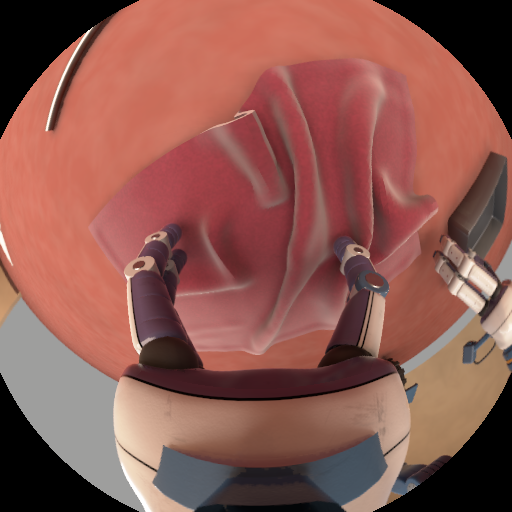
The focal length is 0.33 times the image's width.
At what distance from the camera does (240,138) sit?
7.6cm

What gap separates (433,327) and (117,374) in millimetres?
1760

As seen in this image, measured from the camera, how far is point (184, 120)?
0.301 ft

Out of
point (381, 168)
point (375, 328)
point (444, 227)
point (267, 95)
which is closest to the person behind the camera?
point (375, 328)

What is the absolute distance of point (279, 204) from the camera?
4.98 inches

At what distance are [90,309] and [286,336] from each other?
16.27 inches

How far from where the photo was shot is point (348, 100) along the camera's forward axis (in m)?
0.070

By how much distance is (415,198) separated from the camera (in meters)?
0.098

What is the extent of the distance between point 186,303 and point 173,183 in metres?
0.140

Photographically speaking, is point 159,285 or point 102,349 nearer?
point 159,285

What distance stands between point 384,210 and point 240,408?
151mm

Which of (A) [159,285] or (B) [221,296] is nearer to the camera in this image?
(A) [159,285]

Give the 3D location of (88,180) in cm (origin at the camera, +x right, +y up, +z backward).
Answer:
(-18.1, 8.2, -10.5)

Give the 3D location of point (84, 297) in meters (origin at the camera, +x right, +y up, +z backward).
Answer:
(-0.353, -0.085, -0.213)

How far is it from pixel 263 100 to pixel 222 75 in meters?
0.042

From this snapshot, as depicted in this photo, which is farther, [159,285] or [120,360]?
[120,360]

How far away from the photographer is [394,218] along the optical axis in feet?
0.334

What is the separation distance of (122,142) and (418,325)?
2.175 ft

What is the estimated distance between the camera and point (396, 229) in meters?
0.105

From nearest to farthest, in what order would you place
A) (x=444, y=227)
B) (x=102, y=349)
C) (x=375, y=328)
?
(x=375, y=328), (x=444, y=227), (x=102, y=349)

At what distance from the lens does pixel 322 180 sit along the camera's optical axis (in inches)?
4.49

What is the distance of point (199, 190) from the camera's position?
12.1cm

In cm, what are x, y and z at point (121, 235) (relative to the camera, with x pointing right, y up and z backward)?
(-14.3, 2.2, -14.0)
